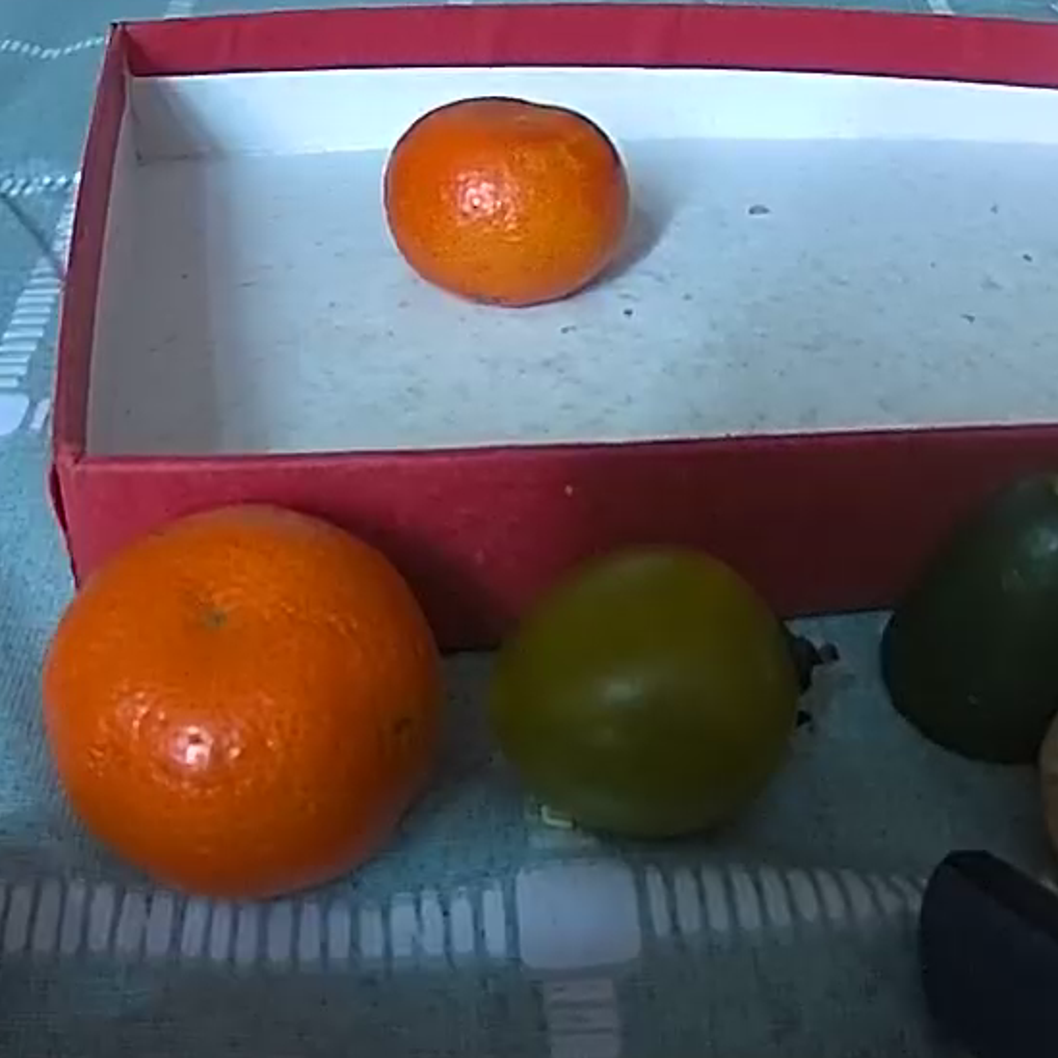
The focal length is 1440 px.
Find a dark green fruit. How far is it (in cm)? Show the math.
Position in the image: (644, 696)
Endpoints: (543, 803), (755, 592)
Size in the image = sqrt((755 - 543)^2 + (803 - 592)^2) = 299 px
Actual size: about 3.4 cm
Depth = focal length * actual size / size in the image = 1440 * 3.4 / 299 = 16.4 cm
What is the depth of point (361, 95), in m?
0.330
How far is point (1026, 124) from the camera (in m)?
0.360
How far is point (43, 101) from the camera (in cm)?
36.5
